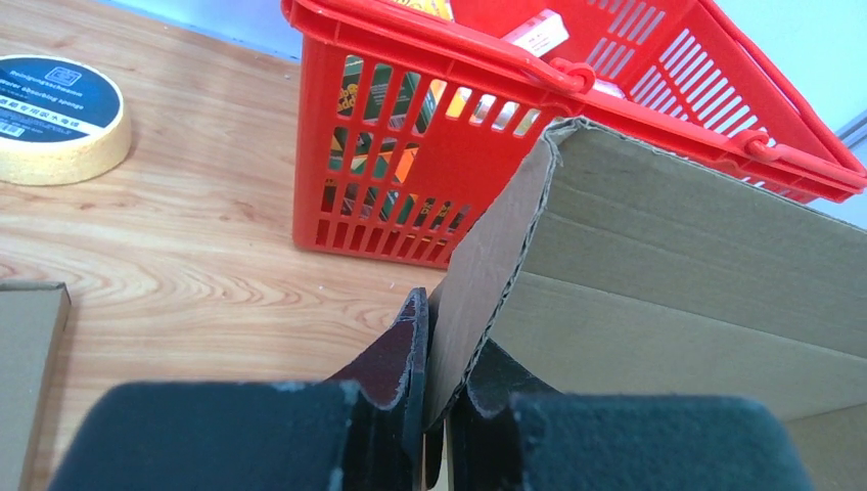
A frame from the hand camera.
Prompt: During a left-to-right gripper sweep in the camera's view, is the tape roll reached before or after the gripper's present spot?
Response: Before

Prompt: If the image were rotated by four quarter turns, would the tape roll sit on the left or right?
Response: Left

